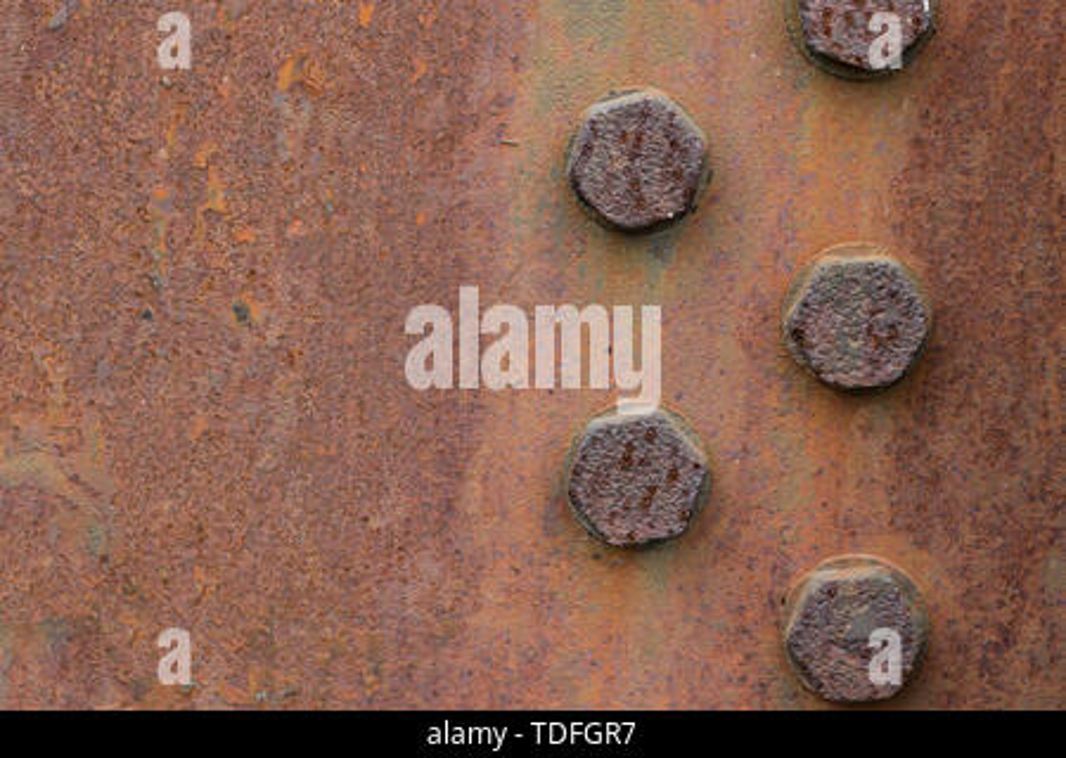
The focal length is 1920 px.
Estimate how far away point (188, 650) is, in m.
0.467
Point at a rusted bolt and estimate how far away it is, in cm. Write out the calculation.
Pixel: (856, 628)
Endpoints: (849, 702), (861, 555)
Size in the image = sqrt((861 - 849)**2 + (702 - 555)**2) = 147 px
Actual size ~ 3.5 cm
Distance = focal length * actual size / size in the image = 1920 * 3.5 / 147 = 45.7 cm
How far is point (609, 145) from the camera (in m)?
0.447
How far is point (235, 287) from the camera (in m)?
0.458
